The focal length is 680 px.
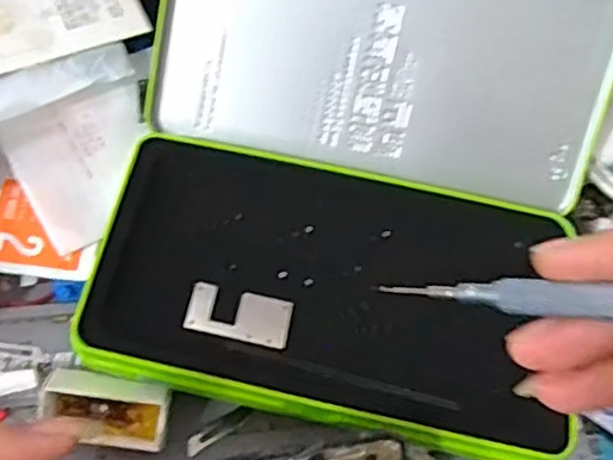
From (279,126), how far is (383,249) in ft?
0.238

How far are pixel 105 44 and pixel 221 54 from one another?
2.30 inches

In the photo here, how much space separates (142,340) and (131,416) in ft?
0.101

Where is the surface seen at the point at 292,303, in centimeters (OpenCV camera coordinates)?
(-0.6, 2.9, 27.6)

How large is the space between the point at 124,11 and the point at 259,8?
0.071 metres

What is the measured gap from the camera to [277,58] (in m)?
0.302

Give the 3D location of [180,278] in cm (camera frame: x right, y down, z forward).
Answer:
(-5.1, 1.9, 27.2)

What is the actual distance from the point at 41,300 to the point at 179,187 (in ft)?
0.254

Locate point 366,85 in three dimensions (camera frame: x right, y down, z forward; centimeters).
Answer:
(2.6, -6.4, 30.2)

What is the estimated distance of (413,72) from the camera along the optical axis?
30.0 cm

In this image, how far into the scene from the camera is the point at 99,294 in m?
0.258

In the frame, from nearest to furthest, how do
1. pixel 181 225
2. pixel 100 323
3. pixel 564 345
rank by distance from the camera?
pixel 564 345, pixel 100 323, pixel 181 225

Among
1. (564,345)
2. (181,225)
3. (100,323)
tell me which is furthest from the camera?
(181,225)

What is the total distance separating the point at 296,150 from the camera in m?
0.309

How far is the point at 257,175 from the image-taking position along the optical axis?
0.984 feet

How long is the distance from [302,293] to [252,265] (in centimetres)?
2.4

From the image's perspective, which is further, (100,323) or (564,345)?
(100,323)

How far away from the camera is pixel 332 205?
29.9 cm

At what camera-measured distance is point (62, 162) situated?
29.4 cm

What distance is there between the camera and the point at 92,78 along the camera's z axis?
30.5 cm

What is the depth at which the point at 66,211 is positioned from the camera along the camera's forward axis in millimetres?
284

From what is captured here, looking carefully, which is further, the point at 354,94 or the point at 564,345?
the point at 354,94
